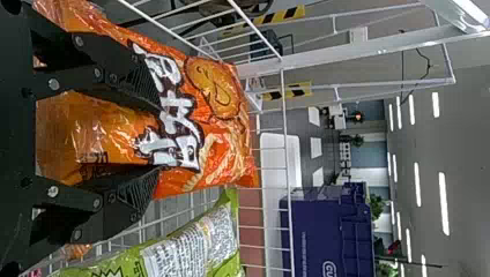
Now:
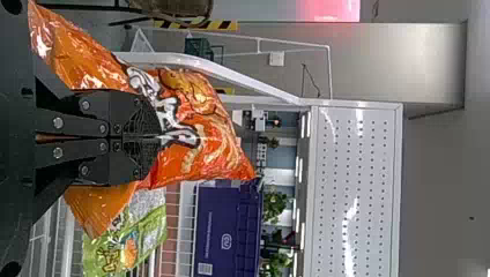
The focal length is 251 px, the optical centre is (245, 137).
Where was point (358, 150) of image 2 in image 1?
out of view
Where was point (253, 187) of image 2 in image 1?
[359, 198]
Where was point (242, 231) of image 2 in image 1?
[350, 259]
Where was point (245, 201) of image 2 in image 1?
[350, 218]
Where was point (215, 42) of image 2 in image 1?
[282, 32]
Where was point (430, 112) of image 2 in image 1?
out of view
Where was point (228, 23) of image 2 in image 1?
[294, 11]
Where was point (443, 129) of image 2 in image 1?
out of view
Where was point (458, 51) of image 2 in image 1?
out of view
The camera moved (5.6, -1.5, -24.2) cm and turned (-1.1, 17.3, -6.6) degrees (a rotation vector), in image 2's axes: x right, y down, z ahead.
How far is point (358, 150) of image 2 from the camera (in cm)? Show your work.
Match in image 1: out of view, so can't triangulate
Depth ≈ 54.5 cm
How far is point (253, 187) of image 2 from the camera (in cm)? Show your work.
Match in image 1: (359, 198)
Lens distortion: small
Corrected for the turn = (359, 198) rotated by (1.1, -17.3, 6.6) degrees = (270, 196)
Shift in x = 270 − 253 = 17 px
Pixels from centre = 270 − 245 = 25 px
Depth = (focal length × move right − pixels from centre × move ahead) ÷ shift = (251 × 5.6 − 25 × (-24.2)) ÷ 17 = (1405.6 − (-605)) ÷ 17 = 2010.6 ÷ 17 = 118.3 cm
